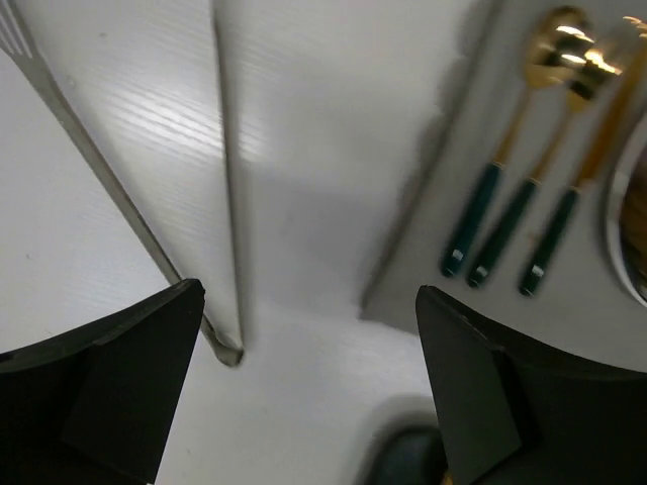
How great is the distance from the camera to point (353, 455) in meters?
0.329

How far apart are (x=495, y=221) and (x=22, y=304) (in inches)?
12.96

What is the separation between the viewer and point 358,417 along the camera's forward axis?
0.319m

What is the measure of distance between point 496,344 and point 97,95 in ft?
0.834

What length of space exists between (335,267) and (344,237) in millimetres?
22

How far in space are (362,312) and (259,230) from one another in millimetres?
95

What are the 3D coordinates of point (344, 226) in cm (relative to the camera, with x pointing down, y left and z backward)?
(-1.3, -1.4, -27.4)

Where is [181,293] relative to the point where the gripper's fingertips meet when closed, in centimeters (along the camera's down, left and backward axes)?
(-0.1, 4.1, 1.9)

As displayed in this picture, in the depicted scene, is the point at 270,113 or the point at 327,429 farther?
the point at 327,429

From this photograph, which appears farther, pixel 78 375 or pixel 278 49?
pixel 278 49

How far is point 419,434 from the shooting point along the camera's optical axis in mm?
330

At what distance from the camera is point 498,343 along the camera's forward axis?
0.287 feet

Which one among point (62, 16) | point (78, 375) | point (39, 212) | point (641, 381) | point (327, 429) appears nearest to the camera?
point (641, 381)

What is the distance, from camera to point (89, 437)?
81mm

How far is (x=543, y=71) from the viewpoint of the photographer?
0.250m

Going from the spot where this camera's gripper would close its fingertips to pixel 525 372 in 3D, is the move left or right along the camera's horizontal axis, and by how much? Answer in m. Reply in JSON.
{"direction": "right", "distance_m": 0.041}

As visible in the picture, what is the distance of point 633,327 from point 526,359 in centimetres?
32.1

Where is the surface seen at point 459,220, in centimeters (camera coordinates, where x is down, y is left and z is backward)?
(-1.8, -9.4, -27.6)

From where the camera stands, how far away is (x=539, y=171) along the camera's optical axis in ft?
0.897

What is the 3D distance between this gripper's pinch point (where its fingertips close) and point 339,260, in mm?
132

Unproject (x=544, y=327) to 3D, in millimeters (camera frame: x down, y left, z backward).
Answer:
(64, -172, -307)

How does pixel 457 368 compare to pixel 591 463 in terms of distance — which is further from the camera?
pixel 457 368

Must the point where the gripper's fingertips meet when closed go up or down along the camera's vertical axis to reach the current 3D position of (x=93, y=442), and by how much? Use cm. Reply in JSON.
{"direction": "down", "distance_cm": 2.4}

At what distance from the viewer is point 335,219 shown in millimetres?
272

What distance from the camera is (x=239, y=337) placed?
28.8cm

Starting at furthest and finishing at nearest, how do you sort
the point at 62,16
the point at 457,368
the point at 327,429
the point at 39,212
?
the point at 327,429, the point at 39,212, the point at 62,16, the point at 457,368
